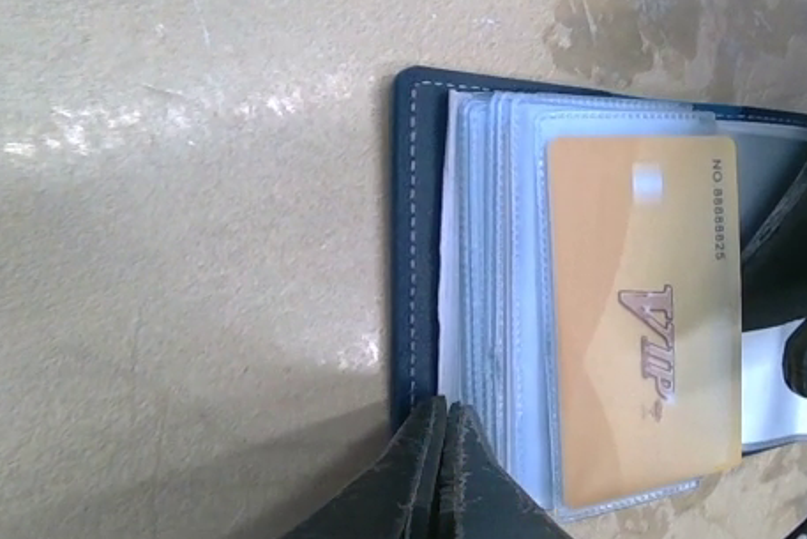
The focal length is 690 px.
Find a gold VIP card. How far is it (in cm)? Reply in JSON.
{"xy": [643, 207], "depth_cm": 16.1}
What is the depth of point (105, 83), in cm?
11.3
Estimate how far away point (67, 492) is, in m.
0.115
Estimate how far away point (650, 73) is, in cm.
18.7
